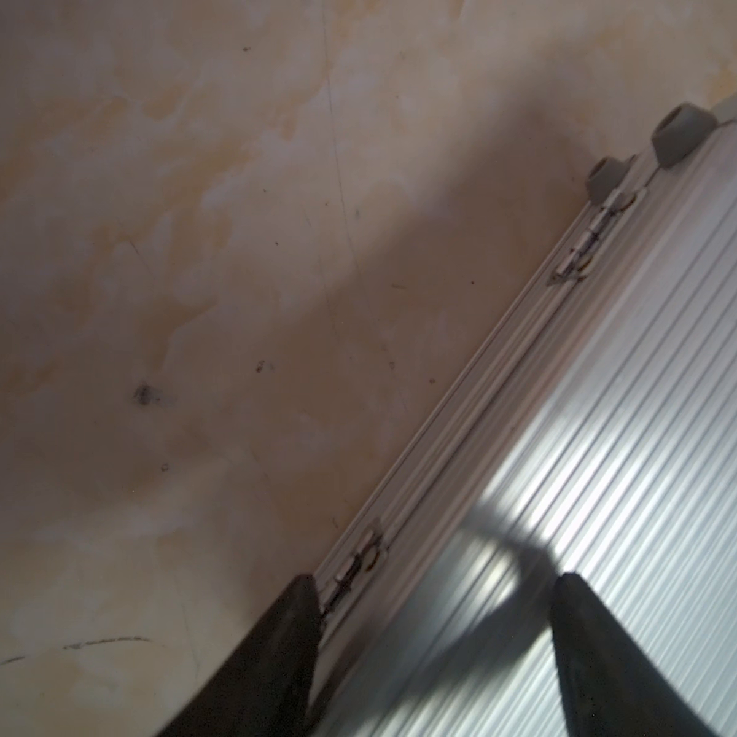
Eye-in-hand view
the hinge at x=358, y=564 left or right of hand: Left.
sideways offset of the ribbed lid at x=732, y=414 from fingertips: Right: 3.0 inches.
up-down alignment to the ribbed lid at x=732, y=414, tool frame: Up: 1.2 inches.
